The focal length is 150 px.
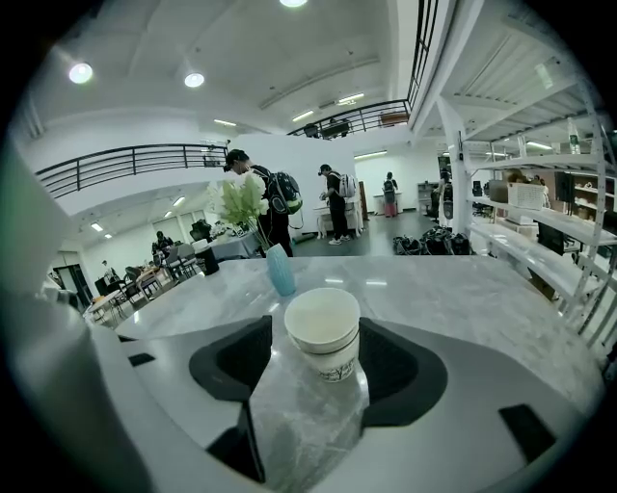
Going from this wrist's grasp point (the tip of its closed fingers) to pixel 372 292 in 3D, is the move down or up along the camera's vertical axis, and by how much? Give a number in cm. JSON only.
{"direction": "down", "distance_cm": 3.9}

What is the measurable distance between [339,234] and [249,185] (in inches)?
109.06

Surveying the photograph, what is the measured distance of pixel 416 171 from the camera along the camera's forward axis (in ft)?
12.51

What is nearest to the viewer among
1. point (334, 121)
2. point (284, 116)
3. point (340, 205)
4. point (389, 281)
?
point (389, 281)

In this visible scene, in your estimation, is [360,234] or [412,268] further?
[360,234]

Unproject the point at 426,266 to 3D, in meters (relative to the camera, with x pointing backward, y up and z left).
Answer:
(-0.323, -0.045, -0.300)

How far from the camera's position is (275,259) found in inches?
12.40

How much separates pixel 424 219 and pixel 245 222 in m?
4.46

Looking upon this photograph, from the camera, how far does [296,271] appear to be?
1.529ft

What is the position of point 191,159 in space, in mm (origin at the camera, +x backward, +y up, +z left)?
(-3139, 2631, 3515)

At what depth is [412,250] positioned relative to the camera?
172.1cm

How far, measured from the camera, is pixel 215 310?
1.066 feet

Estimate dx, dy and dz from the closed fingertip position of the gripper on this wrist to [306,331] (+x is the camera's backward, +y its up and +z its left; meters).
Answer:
(-0.011, -0.019, -0.002)

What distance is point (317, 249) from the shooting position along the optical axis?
2.77 m

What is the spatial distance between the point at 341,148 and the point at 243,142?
2924mm

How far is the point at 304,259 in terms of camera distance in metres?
0.55

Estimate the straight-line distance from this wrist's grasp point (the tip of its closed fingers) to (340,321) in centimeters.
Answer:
3.7

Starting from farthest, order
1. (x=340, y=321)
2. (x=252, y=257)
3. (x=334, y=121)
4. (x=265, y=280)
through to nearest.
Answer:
(x=334, y=121)
(x=252, y=257)
(x=265, y=280)
(x=340, y=321)

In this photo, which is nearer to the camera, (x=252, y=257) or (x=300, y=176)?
(x=252, y=257)

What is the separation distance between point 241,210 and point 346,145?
3.65 meters

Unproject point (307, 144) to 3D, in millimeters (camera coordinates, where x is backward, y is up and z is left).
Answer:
(-3104, 2538, 113)

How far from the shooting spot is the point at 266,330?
0.272 ft

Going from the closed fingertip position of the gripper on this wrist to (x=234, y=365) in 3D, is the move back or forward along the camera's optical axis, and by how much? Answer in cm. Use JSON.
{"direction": "back", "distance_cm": 5.4}

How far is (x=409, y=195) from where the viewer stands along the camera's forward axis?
13.727ft

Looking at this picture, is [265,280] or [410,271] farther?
[265,280]

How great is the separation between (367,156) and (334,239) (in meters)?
3.45

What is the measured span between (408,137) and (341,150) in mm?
2373
